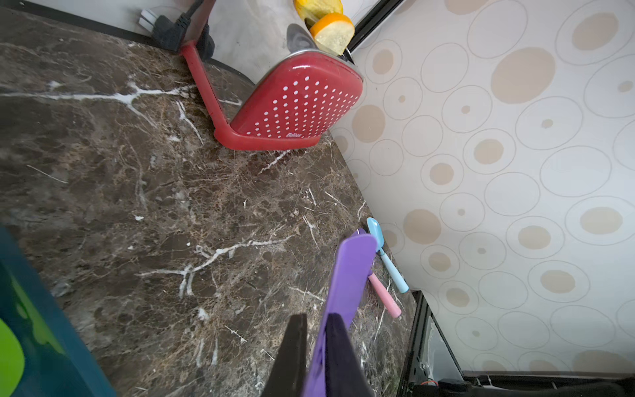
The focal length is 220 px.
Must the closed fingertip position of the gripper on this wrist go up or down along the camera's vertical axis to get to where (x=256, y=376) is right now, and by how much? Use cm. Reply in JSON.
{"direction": "down", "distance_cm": 15.1}

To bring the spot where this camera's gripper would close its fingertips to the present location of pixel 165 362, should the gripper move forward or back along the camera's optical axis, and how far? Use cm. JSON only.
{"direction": "forward", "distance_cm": 11.8}

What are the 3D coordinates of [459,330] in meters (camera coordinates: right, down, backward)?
(0.452, 0.389, -0.694)

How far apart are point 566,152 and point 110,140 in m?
0.82

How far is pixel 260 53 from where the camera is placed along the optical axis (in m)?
0.28

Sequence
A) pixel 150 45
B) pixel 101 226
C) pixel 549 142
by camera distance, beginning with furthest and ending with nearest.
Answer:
pixel 549 142
pixel 150 45
pixel 101 226

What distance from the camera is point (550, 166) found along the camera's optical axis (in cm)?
50.7

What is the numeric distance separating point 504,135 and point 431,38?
290 millimetres

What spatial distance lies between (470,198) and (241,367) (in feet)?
2.09

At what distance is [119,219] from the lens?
0.755ft

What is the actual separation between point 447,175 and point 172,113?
25.47 inches

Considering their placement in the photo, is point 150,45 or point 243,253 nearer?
point 243,253

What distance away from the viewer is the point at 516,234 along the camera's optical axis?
56.6 cm

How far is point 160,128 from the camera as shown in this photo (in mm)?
300

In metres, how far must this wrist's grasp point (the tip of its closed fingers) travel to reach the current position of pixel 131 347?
0.21

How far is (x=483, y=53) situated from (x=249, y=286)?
2.246 feet

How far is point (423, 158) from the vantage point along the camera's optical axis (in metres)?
0.64

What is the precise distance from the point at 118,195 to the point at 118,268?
73 millimetres

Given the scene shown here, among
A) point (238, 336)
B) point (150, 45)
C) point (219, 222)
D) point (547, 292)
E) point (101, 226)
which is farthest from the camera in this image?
point (547, 292)

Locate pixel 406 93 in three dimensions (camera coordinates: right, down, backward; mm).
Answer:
(257, -273, -620)

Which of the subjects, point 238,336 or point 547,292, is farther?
point 547,292

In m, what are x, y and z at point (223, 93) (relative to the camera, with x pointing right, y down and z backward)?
(-0.165, -0.176, -0.400)

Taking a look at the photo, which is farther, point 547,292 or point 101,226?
point 547,292

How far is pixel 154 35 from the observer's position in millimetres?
321

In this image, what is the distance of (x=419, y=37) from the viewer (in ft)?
1.89

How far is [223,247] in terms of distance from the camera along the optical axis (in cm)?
30.0

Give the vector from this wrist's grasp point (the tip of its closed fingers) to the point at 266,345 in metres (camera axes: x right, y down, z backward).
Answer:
(-0.064, 0.130, -0.195)
